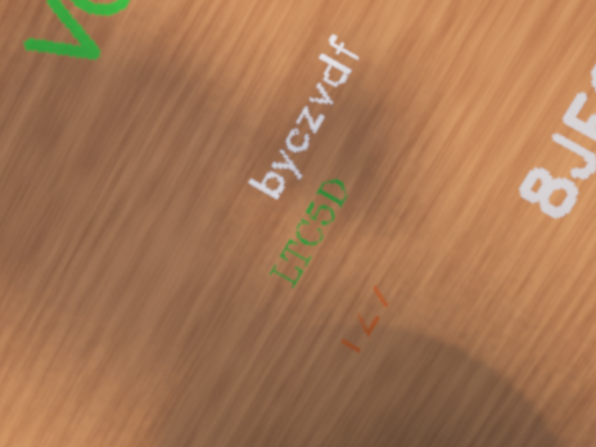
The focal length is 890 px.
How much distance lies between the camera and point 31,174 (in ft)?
0.829

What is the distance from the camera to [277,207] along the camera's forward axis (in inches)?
9.89

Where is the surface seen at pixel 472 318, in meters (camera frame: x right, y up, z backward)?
(0.048, -0.026, -0.253)

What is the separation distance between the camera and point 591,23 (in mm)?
243

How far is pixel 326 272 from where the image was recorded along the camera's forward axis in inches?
9.95

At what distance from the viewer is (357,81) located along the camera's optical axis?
0.808 ft

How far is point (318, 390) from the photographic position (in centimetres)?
25.7

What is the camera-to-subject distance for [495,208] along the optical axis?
0.817 feet

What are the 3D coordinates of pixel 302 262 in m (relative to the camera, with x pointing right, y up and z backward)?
(0.001, -0.011, -0.253)

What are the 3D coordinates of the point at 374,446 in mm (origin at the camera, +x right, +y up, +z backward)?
(21, -63, -258)

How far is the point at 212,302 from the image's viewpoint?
255mm

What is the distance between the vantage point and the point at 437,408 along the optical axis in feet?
0.840
